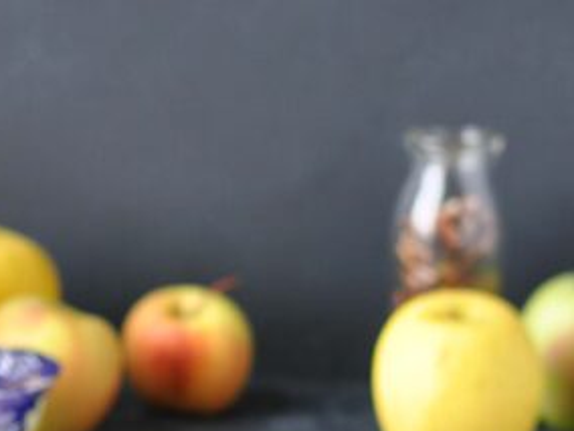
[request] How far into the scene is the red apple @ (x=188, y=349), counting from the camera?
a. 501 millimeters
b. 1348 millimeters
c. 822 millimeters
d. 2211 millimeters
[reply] b.
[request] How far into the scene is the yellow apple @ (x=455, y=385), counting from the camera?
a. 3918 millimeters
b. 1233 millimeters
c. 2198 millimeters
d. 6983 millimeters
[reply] b.
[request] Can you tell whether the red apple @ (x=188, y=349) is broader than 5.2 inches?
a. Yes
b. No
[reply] b.
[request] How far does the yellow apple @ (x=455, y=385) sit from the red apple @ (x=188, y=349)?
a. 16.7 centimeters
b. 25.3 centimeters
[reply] a.
